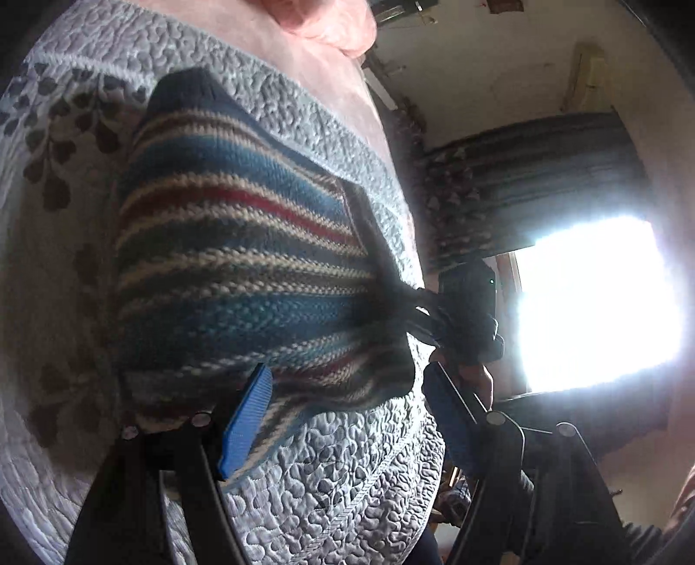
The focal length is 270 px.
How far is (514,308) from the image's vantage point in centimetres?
218.2

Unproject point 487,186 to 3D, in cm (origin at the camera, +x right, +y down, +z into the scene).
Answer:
(123.5, -95.3, 196.4)

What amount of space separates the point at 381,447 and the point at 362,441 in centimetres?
6.7

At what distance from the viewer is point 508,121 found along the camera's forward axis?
1767mm

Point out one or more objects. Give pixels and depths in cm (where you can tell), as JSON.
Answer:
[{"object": "small knitted sweater", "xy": [243, 270]}, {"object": "grey quilted bedspread", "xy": [339, 473], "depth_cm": 24.4}, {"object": "bright window", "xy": [599, 299]}]

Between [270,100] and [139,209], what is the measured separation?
0.908 feet

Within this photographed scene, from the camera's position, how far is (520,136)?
5.679ft

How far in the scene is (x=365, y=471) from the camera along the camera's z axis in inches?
11.30

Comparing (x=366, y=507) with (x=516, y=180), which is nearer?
(x=366, y=507)

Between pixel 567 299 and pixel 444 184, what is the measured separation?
162.2 cm

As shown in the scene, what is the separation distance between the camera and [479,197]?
2009 millimetres

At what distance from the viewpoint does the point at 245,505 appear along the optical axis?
0.137 meters

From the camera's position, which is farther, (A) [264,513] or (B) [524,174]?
(B) [524,174]

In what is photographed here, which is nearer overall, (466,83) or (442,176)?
(466,83)

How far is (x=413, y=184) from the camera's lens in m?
2.315

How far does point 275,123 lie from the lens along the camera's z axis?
0.900 feet

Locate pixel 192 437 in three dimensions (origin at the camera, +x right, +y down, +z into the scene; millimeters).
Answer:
(-50, 46, 65)

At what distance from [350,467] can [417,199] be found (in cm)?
240.7
